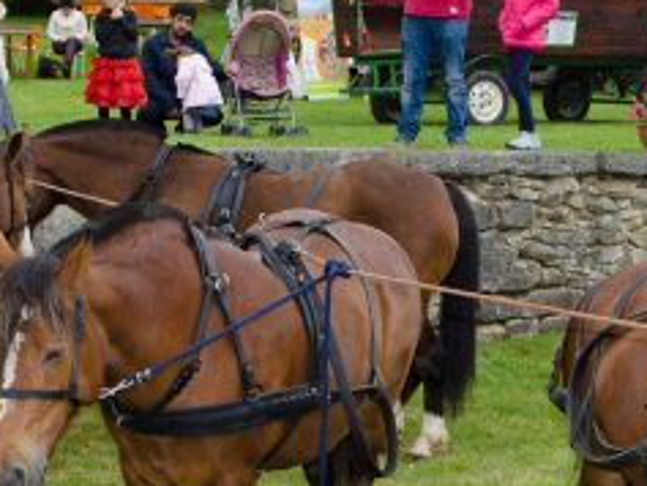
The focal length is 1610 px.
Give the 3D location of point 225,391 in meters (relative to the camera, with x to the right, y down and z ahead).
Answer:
(-0.32, 0.48, 5.18)

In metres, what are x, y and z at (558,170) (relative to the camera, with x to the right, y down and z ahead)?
(1.64, -0.50, 11.37)

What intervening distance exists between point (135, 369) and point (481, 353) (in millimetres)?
6188

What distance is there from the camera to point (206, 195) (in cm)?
843

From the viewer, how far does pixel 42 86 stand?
21.1m

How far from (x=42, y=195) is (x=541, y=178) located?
13.9ft

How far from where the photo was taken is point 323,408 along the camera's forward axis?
554cm

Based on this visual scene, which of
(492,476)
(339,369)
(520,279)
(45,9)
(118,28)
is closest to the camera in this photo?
(339,369)

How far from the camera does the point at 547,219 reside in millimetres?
11382

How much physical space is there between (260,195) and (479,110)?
8.36 meters

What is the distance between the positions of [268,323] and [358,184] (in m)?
3.33

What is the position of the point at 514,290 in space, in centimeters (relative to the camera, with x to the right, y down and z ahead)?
(133, 33, 1126)

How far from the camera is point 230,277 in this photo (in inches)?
212

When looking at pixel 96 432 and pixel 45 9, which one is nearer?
pixel 96 432

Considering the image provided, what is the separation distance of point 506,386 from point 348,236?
3.99 meters

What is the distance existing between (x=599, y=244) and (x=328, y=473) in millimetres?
5476

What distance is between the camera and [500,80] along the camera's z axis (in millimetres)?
16733

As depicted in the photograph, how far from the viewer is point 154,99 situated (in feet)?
45.0

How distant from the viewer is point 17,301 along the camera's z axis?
4.57m

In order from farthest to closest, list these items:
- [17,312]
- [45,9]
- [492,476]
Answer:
[45,9] → [492,476] → [17,312]

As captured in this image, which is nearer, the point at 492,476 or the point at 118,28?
the point at 492,476

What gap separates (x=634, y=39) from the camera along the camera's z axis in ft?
59.1

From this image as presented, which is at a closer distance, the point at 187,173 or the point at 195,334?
the point at 195,334
